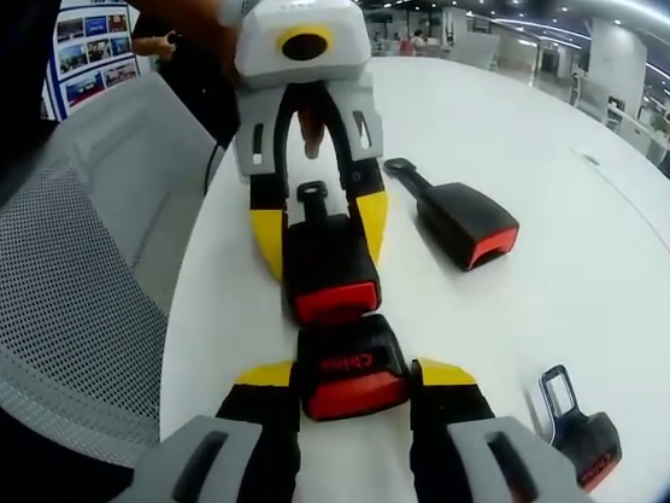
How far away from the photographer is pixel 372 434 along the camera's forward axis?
93 millimetres

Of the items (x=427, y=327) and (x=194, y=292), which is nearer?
(x=427, y=327)

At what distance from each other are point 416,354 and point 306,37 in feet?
0.56

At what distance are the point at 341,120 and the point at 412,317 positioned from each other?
0.13 m

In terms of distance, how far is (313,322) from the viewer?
0.13 m

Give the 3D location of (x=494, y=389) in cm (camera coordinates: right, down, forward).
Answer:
(8.0, 7.0, 9.6)

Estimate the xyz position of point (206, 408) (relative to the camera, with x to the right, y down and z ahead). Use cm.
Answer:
(-7.2, 8.6, 10.7)

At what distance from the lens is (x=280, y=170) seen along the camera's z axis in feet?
0.51

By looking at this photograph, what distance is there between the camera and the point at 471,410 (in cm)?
6.0

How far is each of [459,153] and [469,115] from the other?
195 millimetres

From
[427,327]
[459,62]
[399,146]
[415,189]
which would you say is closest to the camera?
[427,327]

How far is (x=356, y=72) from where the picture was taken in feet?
0.42

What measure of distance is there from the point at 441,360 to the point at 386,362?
1.45 inches

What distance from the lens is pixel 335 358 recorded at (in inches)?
4.04

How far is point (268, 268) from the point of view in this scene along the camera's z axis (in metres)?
0.17

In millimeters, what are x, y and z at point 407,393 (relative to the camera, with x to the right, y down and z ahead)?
(31, 61, 93)

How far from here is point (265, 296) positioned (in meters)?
0.16

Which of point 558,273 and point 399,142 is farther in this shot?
point 399,142

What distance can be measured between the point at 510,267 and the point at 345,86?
6.56 inches

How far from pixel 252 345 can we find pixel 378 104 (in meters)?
0.48

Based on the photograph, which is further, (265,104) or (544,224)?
(544,224)

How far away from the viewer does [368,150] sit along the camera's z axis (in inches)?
6.12

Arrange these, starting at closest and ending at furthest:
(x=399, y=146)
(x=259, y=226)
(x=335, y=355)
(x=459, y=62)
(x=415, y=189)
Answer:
(x=335, y=355), (x=259, y=226), (x=415, y=189), (x=399, y=146), (x=459, y=62)
